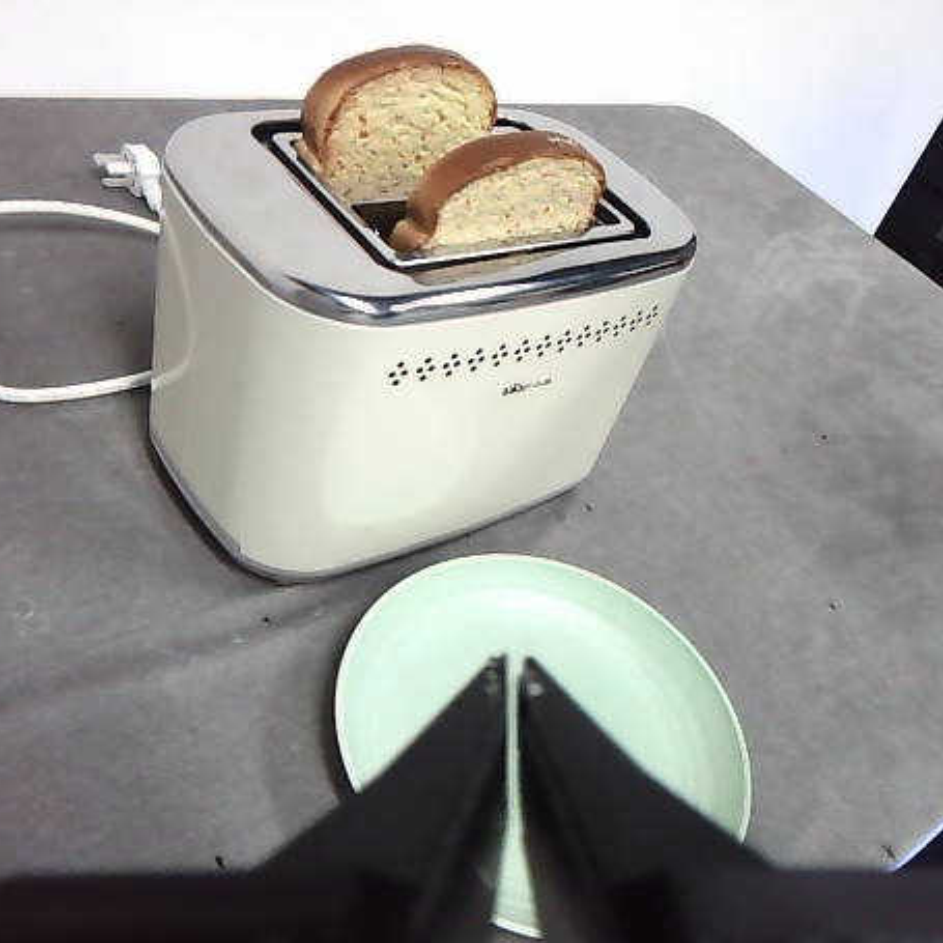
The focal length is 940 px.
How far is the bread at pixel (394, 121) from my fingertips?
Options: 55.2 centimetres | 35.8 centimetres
35.8 centimetres
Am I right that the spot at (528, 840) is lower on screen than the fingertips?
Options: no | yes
yes
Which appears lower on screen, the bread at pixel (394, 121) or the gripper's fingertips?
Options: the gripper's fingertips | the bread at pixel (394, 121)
the gripper's fingertips
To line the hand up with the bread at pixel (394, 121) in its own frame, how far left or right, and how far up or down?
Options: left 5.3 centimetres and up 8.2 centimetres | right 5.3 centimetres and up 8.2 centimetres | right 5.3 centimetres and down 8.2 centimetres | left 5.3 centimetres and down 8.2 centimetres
left 5.3 centimetres and up 8.2 centimetres
